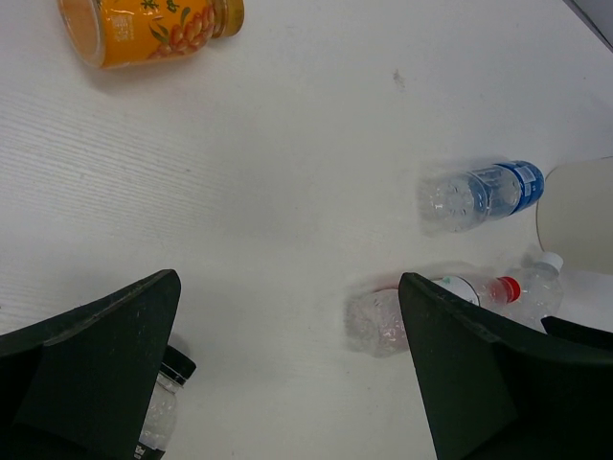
How should the gripper move sideways to get away from the black cap located at x=177, y=368: to the left or to the right?
right
Does the orange bottle fall inside a 18 inches radius around the gripper's fingertips?
yes
Vertically in the image, from the black cap located at x=177, y=368 to the orange bottle: up or down?
up
